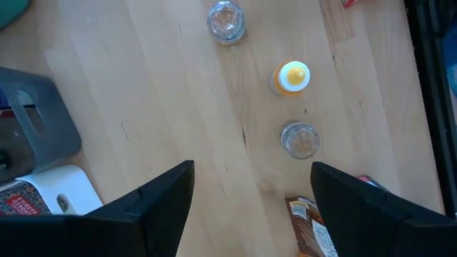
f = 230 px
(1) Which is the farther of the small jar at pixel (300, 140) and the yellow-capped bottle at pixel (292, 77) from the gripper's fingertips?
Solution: the small jar
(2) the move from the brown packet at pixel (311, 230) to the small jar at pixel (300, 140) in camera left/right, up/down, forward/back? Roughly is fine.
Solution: left 2 cm / up 10 cm / back 1 cm
